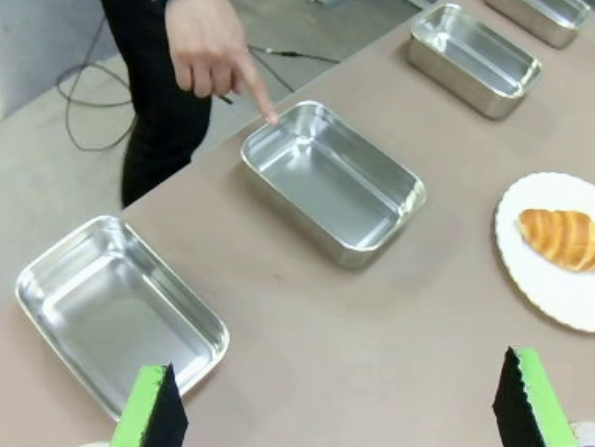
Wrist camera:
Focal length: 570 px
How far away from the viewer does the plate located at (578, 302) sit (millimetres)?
Approx. 595mm
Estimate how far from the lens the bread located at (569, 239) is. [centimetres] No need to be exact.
Approx. 61cm
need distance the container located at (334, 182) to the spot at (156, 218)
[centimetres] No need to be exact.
Approx. 20cm
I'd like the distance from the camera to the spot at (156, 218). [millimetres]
Approx. 589mm
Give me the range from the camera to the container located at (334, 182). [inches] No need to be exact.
Approx. 25in
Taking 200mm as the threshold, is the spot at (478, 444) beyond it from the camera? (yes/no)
Yes
